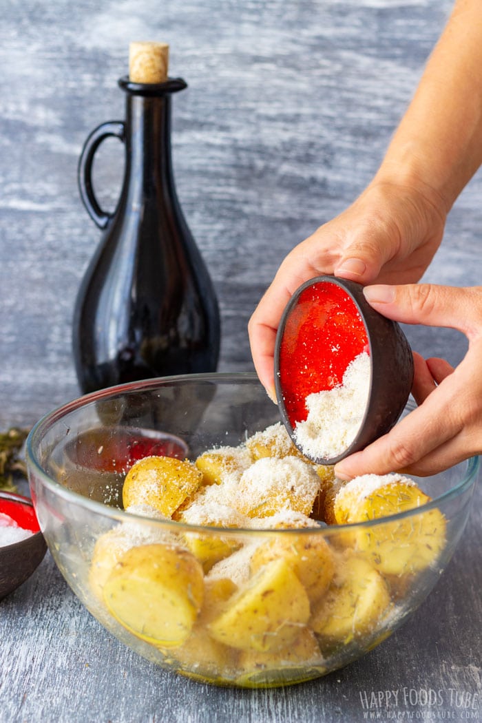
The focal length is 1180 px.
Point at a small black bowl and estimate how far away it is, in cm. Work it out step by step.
Pixel: (338, 356)
Opposite edges: (304, 284), (380, 435)
Apparent span = sqrt((380 - 304)^2 + (435 - 284)^2) = 169 px
Physical span ≈ 8.8 cm
Depth = focal length * physical span / apparent span = 1180 * 8.8 / 169 = 61.4 cm
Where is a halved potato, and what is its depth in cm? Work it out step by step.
Pixel: (156, 593)
Opposite edges: (135, 547), (179, 645)
Apparent span = sqrt((179 - 135)^2 + (645 - 547)^2) = 107 px
Physical span ≈ 4.5 cm
Depth = focal length * physical span / apparent span = 1180 * 4.5 / 107 = 49.6 cm
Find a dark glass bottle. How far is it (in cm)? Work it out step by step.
Pixel: (142, 260)
Opposite edges: (140, 85), (144, 377)
Apparent span = sqrt((144 - 140)^2 + (377 - 85)^2) = 292 px
Physical span ≈ 19.4 cm
Depth = focal length * physical span / apparent span = 1180 * 19.4 / 292 = 78.4 cm
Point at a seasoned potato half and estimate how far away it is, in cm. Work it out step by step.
Pixel: (396, 535)
Opposite edges: (346, 485), (434, 561)
Apparent span = sqrt((434 - 346)^2 + (561 - 485)^2) = 116 px
Physical span ≈ 5.2 cm
Depth = focal length * physical span / apparent span = 1180 * 5.2 / 116 = 52.9 cm
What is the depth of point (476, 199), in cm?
90.7
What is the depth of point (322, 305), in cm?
61.7
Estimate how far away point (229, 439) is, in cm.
70.5
